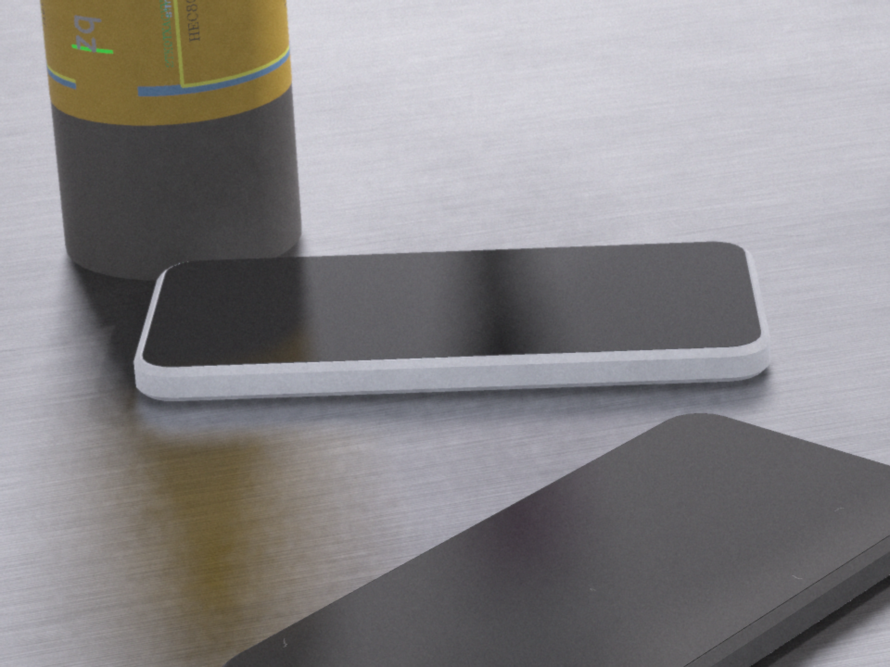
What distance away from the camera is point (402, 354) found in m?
0.671

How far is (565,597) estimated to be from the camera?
0.561 metres

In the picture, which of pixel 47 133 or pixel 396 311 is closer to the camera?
pixel 396 311

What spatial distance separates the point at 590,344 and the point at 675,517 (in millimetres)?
89

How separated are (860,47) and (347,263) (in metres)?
0.230

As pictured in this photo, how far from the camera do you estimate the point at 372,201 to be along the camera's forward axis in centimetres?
78.7

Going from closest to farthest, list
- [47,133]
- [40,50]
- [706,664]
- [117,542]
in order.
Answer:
[706,664] < [117,542] < [47,133] < [40,50]

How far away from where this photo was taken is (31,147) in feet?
2.755

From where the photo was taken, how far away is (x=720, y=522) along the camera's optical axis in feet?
1.924

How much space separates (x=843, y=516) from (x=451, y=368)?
114mm

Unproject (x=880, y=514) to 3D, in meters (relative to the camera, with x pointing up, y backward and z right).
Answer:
(-0.035, -0.586, 0.084)

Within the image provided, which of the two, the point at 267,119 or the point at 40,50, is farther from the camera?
the point at 40,50

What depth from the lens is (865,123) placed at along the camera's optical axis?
825mm

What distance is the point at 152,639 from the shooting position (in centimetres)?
57.1

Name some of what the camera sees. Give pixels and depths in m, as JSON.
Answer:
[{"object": "phone", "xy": [453, 321], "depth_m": 0.687}]

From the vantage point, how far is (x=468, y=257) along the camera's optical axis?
72.4 centimetres

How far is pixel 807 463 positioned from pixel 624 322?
0.084 m

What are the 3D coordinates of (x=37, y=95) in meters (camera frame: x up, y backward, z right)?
(0.069, -0.883, -0.119)
